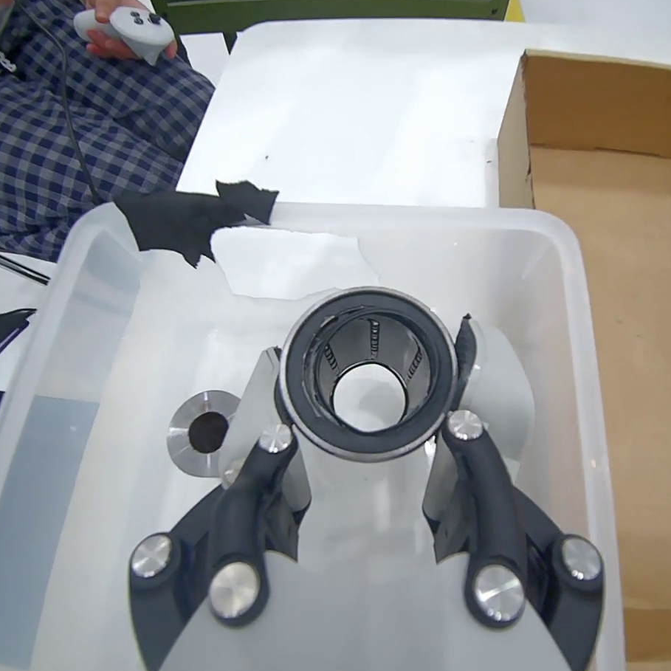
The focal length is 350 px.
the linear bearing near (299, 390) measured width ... 5.1 cm
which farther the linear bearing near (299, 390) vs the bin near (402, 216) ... the bin
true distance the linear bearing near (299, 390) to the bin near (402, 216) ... 7.7 cm
